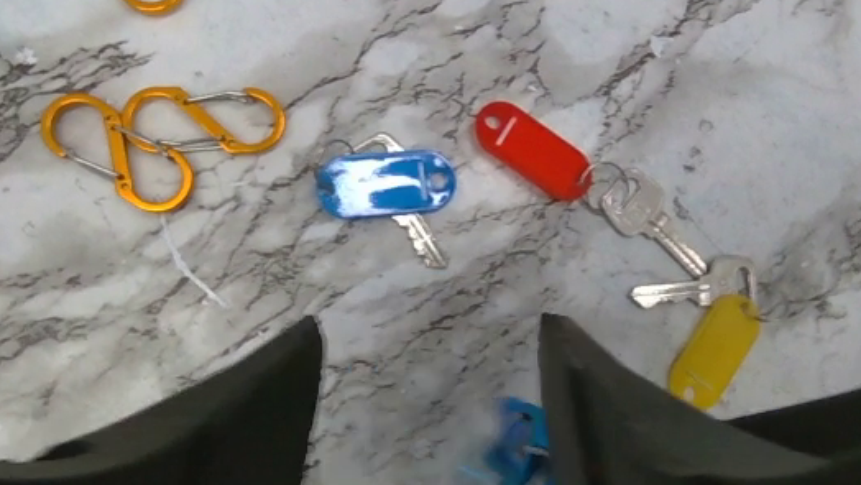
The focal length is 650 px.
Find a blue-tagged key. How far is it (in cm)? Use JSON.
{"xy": [396, 183], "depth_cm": 22.3}
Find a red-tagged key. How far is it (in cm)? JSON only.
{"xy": [510, 133], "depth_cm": 23.4}
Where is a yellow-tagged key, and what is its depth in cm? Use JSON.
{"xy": [722, 341], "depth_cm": 24.4}
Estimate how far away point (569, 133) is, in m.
0.243
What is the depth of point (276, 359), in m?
0.112
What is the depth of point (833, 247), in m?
0.262
